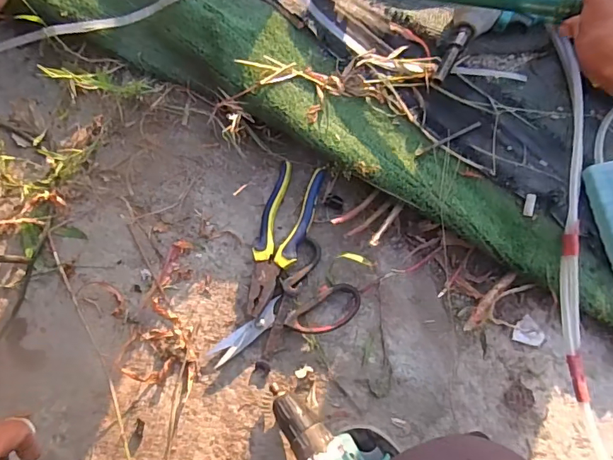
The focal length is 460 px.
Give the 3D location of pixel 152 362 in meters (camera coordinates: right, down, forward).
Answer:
(-0.186, 0.159, 0.542)

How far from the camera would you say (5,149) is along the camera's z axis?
22.17 inches

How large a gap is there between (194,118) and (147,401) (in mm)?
357

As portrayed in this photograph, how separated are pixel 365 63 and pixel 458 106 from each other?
130 mm

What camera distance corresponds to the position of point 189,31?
55.4cm

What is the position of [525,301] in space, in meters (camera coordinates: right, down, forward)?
(0.270, 0.088, 0.580)

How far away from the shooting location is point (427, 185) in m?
0.548

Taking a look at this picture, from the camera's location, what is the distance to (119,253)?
560 mm

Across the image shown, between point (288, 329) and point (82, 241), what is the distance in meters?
0.280

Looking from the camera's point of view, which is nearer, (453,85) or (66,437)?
(66,437)

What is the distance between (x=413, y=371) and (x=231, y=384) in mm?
221

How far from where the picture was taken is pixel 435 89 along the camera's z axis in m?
0.578

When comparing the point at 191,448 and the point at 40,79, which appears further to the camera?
the point at 40,79

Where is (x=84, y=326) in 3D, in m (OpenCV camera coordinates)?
(-0.256, 0.112, 0.515)

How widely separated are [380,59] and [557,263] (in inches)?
12.81

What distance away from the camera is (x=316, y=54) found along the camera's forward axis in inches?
22.62

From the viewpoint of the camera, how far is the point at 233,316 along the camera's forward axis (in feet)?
1.827

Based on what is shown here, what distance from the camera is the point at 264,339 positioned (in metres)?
0.549

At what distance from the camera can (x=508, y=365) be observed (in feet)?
1.854

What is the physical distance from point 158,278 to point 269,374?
7.07 inches
